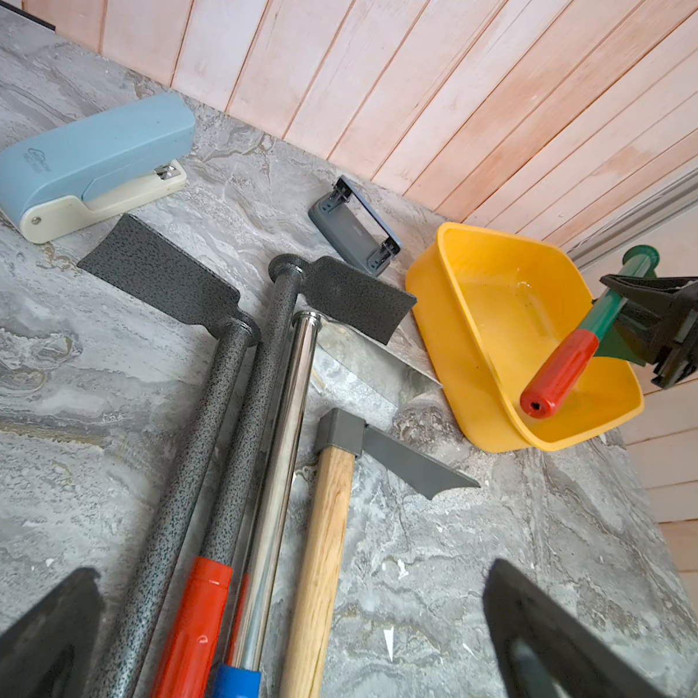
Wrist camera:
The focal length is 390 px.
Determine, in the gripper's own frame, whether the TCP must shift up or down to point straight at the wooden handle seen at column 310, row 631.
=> Down
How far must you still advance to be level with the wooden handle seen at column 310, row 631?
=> Around 81mm
